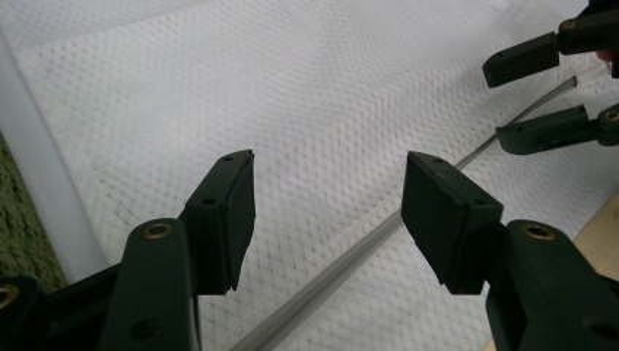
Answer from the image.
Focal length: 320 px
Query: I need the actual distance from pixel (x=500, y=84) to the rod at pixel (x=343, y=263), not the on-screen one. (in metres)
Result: 0.162 m
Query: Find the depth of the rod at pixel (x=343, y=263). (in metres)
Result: 0.178 m
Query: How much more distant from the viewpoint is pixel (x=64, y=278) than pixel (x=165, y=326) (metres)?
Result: 0.104 m
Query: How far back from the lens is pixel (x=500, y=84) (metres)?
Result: 0.215 m
